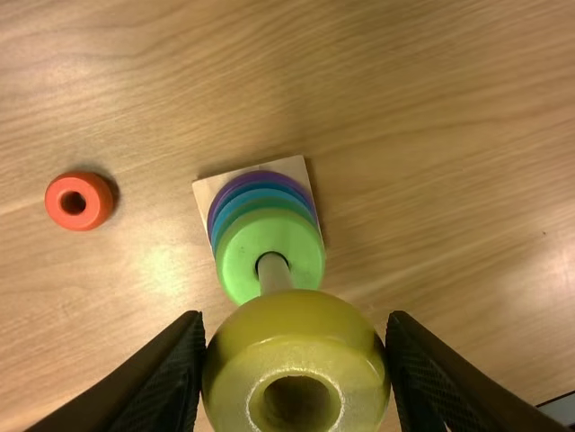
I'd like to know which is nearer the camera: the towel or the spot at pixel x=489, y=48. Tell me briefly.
I don't see the towel anywhere in the frame.

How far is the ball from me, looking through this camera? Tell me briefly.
I'd need a view that shows the ball, and this one doesn't.

